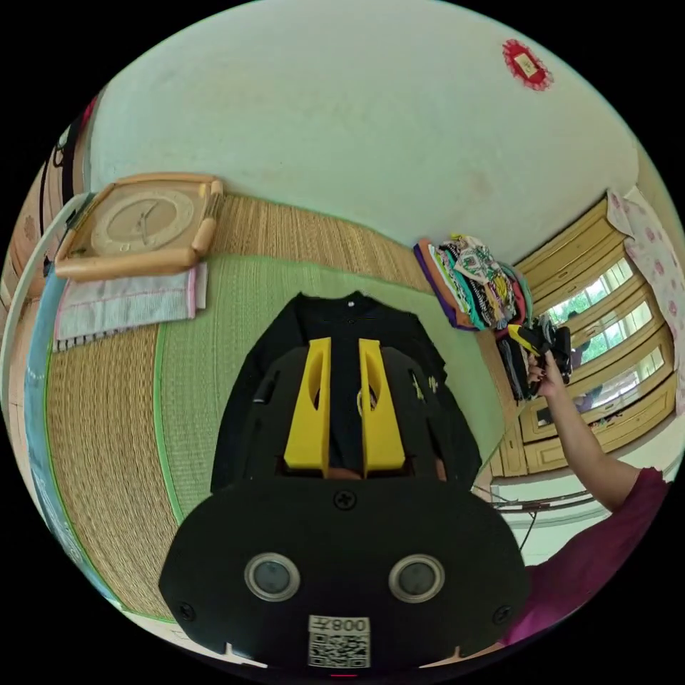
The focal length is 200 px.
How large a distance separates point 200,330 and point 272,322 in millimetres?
181

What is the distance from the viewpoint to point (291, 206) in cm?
73.9

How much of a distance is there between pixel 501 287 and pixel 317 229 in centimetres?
93.1

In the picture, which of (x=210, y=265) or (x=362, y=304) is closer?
(x=210, y=265)

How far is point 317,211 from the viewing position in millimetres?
814

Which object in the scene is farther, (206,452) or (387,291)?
(387,291)

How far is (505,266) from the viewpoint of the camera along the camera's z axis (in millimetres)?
1352

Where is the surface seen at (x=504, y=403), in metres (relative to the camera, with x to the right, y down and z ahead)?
(1.130, 0.386, 1.134)

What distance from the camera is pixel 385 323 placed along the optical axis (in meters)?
0.72

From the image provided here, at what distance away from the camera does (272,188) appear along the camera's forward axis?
636 millimetres

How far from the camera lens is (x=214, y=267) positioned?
464 millimetres

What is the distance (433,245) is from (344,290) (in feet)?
2.93

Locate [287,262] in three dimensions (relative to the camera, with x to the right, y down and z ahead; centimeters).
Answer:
(-19.3, -28.4, 60.5)

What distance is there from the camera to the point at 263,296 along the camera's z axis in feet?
1.70

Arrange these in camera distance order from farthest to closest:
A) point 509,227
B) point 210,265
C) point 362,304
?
1. point 509,227
2. point 362,304
3. point 210,265

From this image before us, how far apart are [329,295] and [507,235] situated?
169.9 centimetres

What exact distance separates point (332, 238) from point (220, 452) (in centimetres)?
84.1

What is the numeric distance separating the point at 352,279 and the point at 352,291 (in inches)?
2.58

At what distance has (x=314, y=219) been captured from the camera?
778mm

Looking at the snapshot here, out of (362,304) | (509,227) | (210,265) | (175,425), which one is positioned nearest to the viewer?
(175,425)

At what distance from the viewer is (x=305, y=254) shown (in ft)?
2.16

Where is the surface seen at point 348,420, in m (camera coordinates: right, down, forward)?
(0.006, 0.182, 0.494)

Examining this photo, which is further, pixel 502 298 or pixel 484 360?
pixel 484 360
